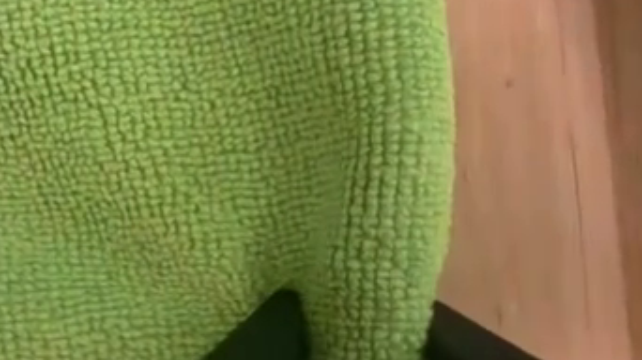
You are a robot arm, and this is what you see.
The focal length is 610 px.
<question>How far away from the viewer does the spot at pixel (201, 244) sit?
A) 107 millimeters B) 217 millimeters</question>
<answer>A</answer>
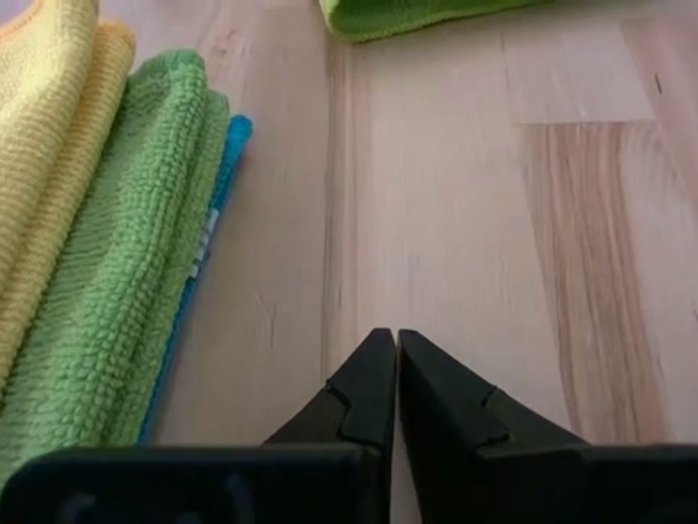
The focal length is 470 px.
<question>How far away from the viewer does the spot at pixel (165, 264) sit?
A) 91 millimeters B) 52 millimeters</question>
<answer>A</answer>
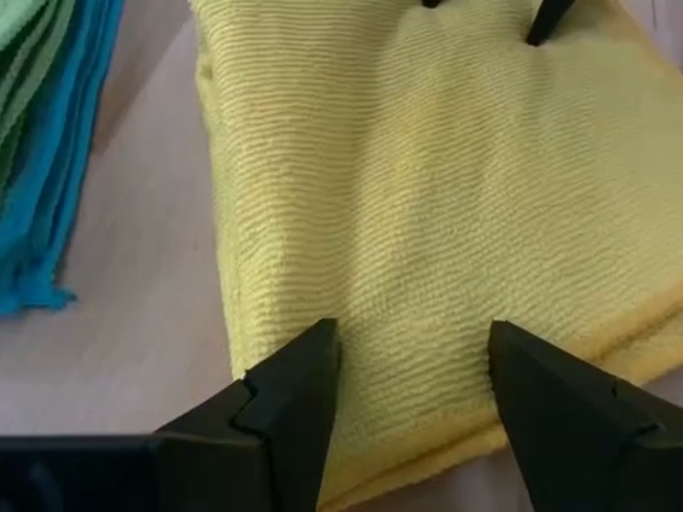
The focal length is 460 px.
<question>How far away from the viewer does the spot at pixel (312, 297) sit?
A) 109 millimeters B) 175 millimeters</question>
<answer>A</answer>
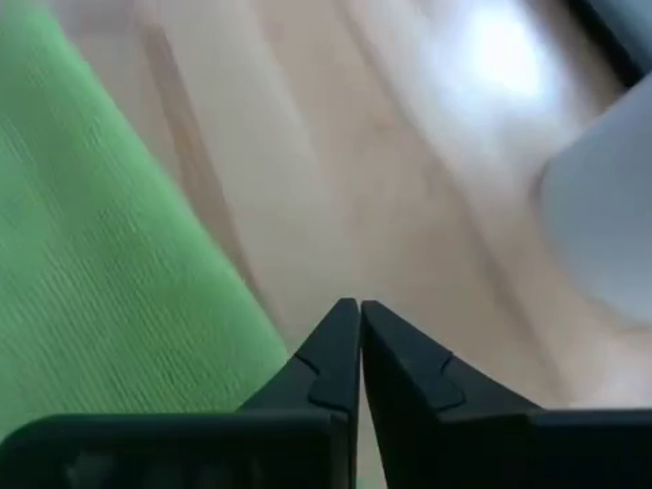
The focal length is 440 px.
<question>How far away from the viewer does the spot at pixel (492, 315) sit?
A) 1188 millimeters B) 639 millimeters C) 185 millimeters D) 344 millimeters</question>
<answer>C</answer>
